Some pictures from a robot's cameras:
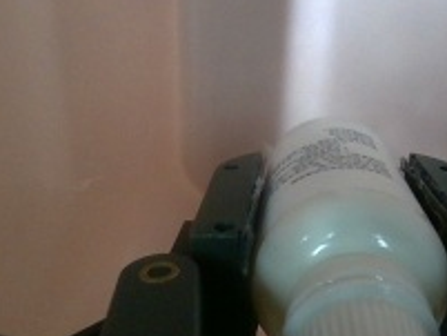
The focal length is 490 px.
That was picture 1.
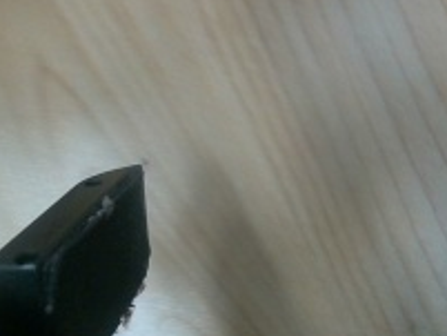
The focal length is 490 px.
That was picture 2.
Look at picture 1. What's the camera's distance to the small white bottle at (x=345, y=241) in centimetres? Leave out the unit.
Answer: 6.8
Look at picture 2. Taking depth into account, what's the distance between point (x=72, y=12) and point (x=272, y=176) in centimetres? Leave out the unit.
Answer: 7.2
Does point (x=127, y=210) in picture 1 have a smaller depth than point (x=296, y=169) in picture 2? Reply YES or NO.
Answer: NO.
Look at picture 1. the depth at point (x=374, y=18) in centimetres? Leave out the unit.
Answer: 14.6
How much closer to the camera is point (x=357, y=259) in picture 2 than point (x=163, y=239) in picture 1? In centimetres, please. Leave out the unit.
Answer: 5.6
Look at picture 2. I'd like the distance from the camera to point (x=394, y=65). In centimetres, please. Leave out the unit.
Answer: 13.8
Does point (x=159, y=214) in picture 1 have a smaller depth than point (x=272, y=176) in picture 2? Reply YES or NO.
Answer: NO.
